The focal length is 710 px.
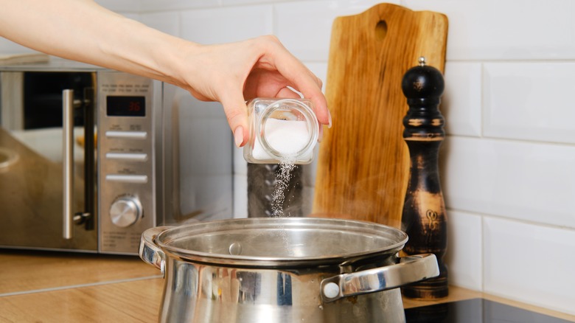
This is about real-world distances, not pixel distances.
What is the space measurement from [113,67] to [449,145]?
497 mm

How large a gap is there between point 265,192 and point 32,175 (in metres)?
0.44

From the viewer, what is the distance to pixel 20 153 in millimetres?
1288

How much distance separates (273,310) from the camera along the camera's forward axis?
59cm

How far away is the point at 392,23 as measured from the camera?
3.57ft

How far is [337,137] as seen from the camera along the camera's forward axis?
1.16 m

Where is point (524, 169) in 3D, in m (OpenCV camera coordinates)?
(0.32, 0.01, 0.96)

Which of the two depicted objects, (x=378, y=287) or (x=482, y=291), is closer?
(x=378, y=287)

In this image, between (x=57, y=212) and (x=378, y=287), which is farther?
(x=57, y=212)

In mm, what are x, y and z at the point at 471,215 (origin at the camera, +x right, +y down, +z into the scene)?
(267, 79, 1025)

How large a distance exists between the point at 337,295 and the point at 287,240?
0.19 metres

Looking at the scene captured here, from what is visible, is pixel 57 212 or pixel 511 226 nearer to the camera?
pixel 511 226

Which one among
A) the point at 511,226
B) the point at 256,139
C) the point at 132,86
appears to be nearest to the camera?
the point at 256,139

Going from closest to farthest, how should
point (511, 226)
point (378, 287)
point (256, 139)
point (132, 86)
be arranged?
point (378, 287), point (256, 139), point (511, 226), point (132, 86)

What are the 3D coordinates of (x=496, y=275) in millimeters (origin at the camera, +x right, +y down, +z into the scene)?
(296, 162, 1001)

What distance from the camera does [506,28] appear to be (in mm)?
960

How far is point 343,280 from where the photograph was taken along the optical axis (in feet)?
1.92

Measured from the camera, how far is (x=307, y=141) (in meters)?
0.77

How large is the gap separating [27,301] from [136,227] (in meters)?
0.29

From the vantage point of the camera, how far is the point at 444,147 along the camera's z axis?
1.06 m

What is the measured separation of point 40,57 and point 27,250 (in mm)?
376

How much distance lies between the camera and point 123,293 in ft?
3.44
